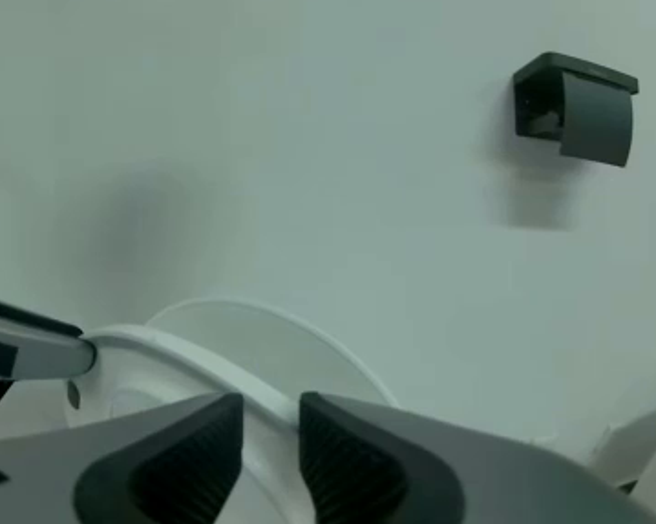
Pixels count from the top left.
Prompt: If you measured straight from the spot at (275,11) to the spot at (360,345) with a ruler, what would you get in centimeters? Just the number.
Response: 59.9

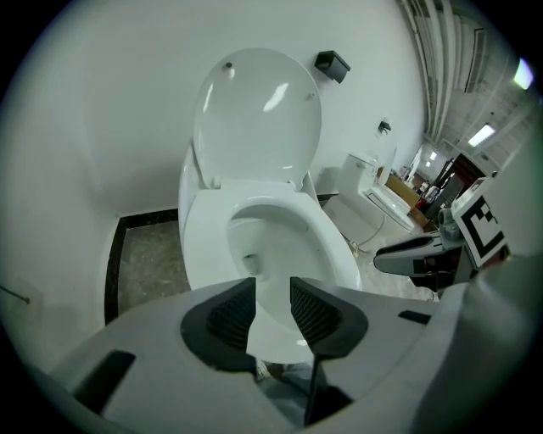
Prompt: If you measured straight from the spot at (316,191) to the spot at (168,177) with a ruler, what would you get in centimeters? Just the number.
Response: 121.2

